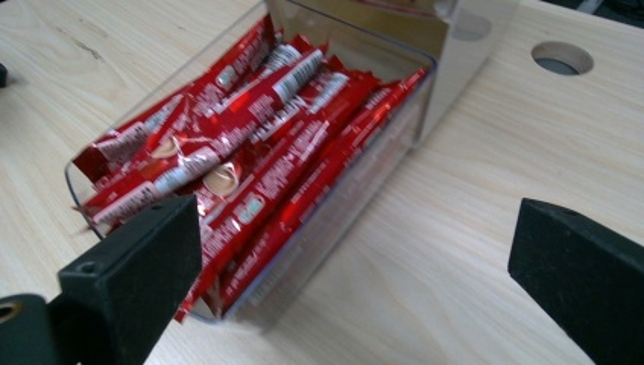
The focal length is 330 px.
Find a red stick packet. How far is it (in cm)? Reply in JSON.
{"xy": [345, 148], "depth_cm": 15.0}
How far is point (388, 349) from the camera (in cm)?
16.9
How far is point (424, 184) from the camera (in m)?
0.223
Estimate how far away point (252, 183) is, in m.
0.147
